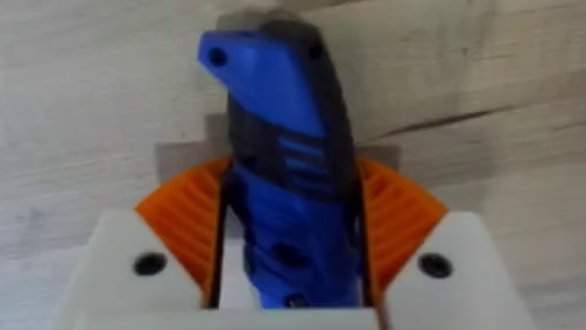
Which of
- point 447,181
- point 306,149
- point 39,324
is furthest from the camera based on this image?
point 39,324

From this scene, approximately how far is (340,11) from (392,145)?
65mm

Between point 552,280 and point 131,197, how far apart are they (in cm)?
22.6

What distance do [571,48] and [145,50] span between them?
0.172 metres

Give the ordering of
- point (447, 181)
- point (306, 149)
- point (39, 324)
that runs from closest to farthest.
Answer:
point (306, 149) → point (447, 181) → point (39, 324)

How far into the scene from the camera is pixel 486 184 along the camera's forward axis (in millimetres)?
205

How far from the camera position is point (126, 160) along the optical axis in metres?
0.195

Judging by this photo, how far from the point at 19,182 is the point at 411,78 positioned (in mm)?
187

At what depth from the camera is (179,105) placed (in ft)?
0.598

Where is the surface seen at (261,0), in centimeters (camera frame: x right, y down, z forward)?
(-1.2, -6.3, 16.1)

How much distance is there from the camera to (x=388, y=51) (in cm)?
17.2

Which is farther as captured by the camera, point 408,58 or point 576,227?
point 576,227

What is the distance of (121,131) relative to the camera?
7.40 inches

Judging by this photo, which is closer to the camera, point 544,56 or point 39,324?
point 544,56

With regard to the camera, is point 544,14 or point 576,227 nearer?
point 544,14

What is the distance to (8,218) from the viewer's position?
211mm

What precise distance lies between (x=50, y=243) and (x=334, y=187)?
15.4 cm

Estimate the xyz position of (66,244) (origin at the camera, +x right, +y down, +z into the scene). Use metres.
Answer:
(-0.118, 0.041, 0.220)

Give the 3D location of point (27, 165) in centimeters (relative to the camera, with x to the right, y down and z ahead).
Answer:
(-12.4, 0.0, 19.6)

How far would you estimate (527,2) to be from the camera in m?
0.164

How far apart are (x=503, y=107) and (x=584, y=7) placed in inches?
1.84

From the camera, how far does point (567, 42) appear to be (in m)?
0.172

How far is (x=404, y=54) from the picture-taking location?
0.567 feet
